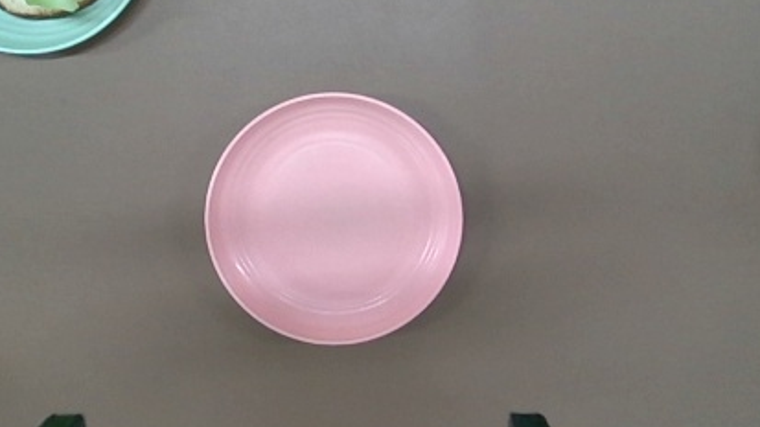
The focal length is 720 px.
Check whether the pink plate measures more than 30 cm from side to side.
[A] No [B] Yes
A
